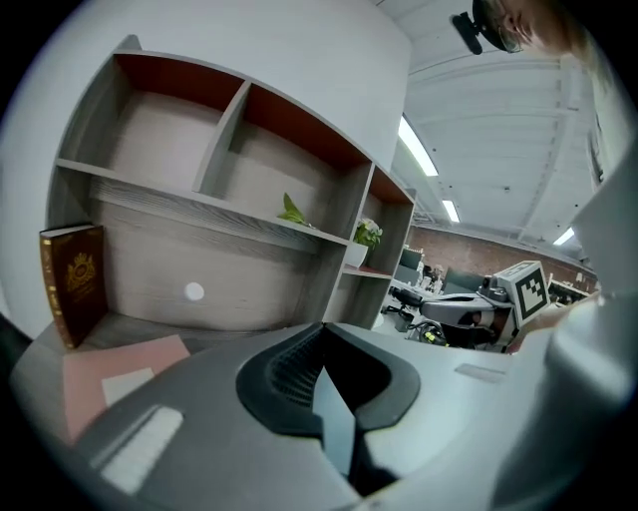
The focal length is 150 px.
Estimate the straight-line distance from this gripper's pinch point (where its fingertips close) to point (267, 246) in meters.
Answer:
0.312

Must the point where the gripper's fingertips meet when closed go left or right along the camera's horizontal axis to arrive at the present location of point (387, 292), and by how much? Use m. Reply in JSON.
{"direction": "right", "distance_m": 0.225}

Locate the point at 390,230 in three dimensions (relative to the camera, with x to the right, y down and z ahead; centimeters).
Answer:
(25.7, -8.5, 52.5)

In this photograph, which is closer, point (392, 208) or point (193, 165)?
point (193, 165)

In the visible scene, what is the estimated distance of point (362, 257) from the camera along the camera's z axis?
1.372 feet

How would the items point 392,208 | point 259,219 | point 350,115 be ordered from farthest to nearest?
point 392,208
point 350,115
point 259,219

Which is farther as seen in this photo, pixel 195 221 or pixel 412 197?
pixel 412 197

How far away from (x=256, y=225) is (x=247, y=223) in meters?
0.021

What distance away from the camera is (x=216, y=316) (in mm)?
343

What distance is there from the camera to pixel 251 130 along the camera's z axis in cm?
27.7

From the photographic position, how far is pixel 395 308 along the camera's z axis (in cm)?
281.7

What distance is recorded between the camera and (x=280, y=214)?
14.64 inches

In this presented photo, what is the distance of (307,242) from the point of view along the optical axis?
41.9 cm

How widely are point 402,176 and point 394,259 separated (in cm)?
327.1

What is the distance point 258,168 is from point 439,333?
2351mm

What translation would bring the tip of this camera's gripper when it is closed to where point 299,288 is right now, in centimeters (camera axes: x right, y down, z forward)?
(-7.5, 5.9, 35.3)

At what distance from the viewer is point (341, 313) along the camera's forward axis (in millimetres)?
603

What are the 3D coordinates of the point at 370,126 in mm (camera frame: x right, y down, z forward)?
(184, -473, 449)

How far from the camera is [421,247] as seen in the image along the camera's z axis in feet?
15.417

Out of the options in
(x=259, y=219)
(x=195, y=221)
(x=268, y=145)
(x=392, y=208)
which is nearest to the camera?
(x=259, y=219)

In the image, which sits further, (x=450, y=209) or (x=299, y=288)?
(x=450, y=209)

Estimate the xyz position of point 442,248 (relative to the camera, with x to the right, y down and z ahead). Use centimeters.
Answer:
(398.4, -16.5, 417.4)

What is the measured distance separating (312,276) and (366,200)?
33.3cm

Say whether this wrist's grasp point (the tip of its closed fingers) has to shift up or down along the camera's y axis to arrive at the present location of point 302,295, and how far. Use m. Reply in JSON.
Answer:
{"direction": "down", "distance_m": 0.079}

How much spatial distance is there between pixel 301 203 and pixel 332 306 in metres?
0.397

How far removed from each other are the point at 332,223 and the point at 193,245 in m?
0.346

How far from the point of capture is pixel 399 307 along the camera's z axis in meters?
2.991
